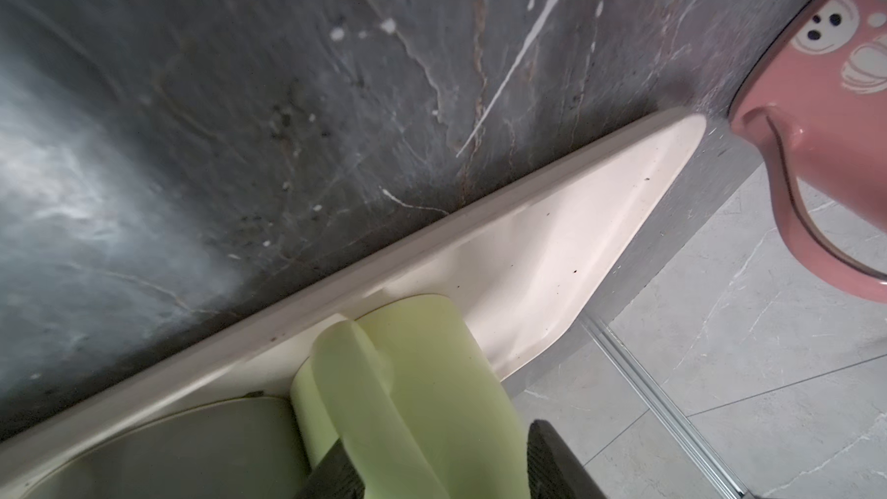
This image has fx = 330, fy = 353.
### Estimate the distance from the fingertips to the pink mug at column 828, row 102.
0.211 metres

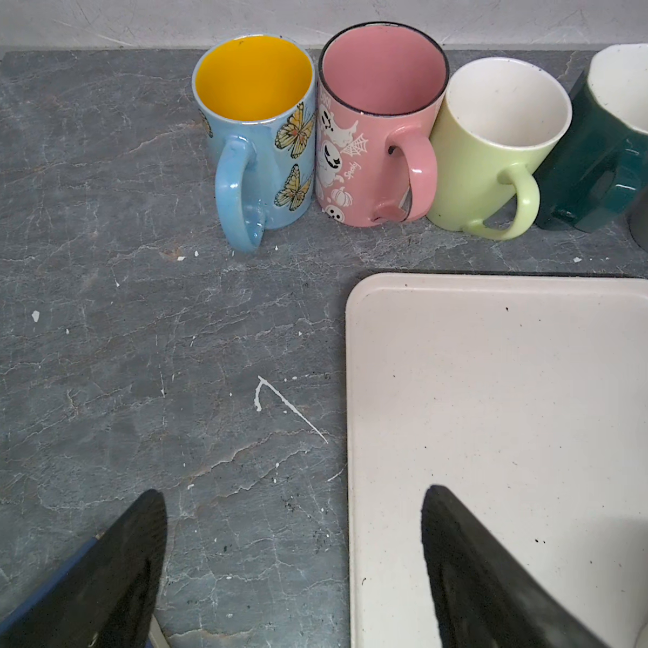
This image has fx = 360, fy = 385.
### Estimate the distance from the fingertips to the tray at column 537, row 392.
0.253 metres

